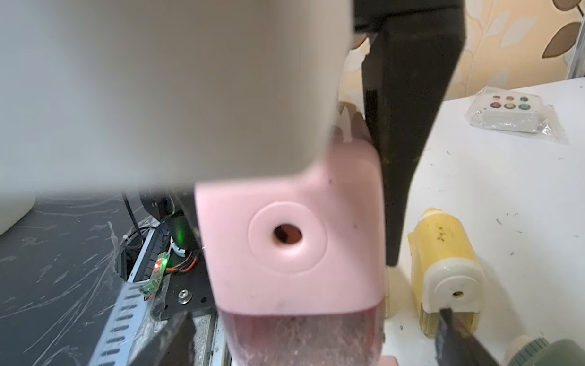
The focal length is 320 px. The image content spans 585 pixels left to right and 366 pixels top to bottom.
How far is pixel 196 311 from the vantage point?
35.0cm

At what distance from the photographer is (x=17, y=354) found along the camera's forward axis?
0.357 metres

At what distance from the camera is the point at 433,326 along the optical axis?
28.8 cm

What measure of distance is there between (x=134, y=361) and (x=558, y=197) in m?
0.483

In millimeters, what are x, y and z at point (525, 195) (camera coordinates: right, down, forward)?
(305, 14, 396)

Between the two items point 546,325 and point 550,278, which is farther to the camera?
point 550,278

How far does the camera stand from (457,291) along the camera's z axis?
0.250m

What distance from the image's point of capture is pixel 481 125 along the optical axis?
523 millimetres

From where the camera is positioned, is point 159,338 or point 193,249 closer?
point 159,338

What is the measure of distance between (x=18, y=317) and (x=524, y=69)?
0.933m

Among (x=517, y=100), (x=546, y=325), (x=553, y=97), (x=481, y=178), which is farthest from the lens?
(x=553, y=97)

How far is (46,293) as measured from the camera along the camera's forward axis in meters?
0.412

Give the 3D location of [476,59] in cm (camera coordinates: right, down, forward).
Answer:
(39.2, -24.6, 62.9)

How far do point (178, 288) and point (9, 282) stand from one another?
0.238 m

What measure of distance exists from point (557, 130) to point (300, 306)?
590mm

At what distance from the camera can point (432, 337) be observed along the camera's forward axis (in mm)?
294

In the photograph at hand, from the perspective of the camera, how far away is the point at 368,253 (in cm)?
9.1

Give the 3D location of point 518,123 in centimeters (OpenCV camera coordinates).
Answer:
(37.3, -9.2, 49.2)

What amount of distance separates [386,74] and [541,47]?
2.567 ft

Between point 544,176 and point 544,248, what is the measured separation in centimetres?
12.9

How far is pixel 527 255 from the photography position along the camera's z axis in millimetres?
333

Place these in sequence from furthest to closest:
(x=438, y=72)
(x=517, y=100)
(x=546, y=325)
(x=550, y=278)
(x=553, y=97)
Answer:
(x=553, y=97), (x=517, y=100), (x=550, y=278), (x=546, y=325), (x=438, y=72)

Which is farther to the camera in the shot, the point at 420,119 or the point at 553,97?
the point at 553,97
